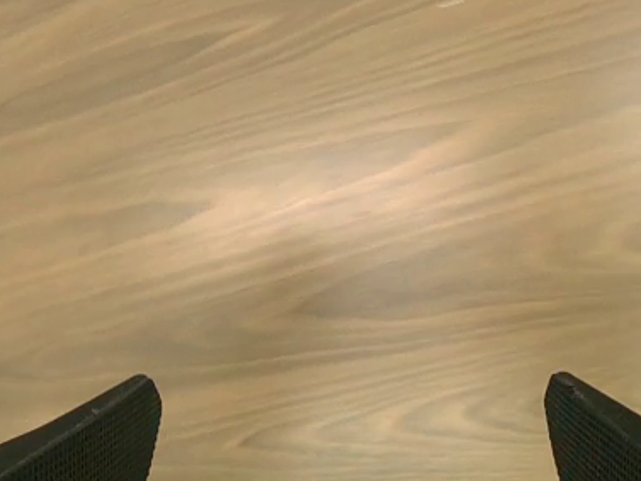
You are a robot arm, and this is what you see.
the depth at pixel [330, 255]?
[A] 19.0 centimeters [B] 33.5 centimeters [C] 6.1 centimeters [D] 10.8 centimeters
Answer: [B]
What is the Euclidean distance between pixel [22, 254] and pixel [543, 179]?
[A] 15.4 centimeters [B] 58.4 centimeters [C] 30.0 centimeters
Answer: [C]
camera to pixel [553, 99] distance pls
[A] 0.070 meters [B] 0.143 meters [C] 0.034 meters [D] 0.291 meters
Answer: [D]
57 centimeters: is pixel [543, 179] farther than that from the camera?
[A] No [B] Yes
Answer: [A]
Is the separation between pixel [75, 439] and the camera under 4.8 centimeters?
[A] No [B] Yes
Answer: [A]
